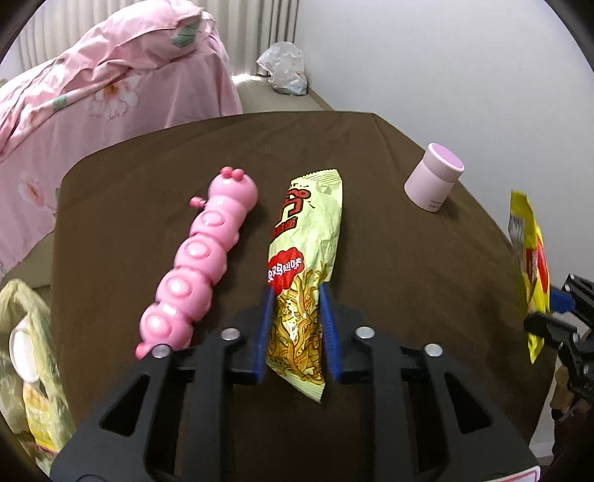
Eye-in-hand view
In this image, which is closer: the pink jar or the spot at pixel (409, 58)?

pink jar

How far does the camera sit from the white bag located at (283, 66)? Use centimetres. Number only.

130.0

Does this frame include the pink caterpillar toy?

yes

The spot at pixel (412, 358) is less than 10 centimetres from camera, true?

yes

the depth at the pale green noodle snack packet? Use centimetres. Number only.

13.4

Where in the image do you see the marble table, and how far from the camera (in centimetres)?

not in view

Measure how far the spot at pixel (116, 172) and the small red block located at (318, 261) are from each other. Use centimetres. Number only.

not in view

